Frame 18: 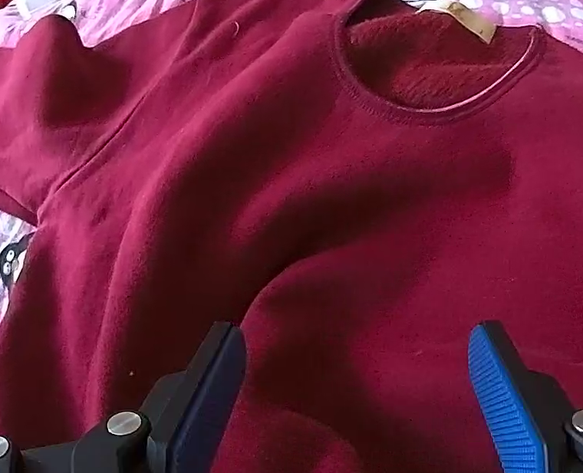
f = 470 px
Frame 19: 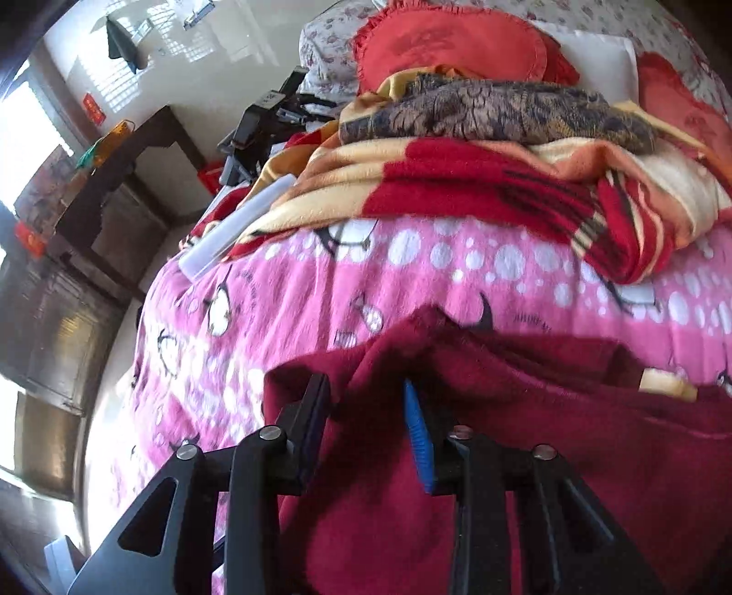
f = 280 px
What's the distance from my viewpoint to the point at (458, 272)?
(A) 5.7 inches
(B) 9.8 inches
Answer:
(A)
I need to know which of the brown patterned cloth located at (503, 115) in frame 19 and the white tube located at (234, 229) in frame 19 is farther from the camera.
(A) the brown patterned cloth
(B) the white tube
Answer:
(B)
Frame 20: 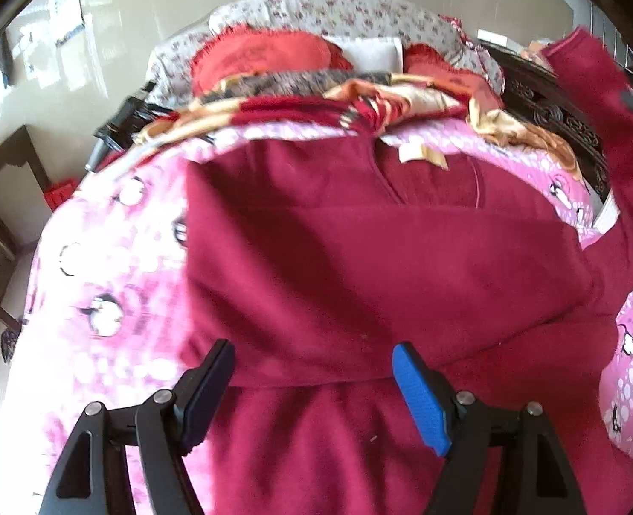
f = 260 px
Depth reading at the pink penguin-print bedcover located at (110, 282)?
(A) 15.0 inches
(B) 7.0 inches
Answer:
(B)
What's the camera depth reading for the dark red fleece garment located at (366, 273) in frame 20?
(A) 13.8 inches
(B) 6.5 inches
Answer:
(B)
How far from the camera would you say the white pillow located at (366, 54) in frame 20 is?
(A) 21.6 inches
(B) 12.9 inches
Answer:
(A)
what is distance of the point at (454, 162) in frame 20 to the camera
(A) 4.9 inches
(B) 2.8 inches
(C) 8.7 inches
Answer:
(C)
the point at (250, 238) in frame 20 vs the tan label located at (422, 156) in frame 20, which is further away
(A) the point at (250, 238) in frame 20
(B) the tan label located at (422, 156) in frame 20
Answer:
(B)
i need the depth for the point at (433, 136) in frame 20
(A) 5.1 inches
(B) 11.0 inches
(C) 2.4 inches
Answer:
(B)
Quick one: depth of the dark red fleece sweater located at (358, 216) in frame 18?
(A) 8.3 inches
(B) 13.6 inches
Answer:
(A)
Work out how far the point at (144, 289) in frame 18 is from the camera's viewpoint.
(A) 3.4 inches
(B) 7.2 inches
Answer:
(B)
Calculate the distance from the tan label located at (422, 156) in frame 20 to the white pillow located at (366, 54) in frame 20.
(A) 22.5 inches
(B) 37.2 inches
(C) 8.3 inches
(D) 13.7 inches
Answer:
(A)
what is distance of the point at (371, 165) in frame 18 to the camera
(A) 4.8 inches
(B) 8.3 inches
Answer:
(B)
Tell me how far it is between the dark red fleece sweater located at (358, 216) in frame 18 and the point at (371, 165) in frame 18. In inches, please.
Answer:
0.9 inches
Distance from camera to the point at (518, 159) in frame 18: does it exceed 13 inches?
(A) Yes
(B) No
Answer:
(B)
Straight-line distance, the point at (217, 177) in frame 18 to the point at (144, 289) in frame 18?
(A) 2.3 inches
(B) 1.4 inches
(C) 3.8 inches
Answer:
(A)
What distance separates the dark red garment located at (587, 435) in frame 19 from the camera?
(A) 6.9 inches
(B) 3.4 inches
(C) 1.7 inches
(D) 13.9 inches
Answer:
(B)
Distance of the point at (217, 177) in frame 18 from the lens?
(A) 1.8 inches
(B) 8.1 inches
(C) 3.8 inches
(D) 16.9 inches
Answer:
(B)
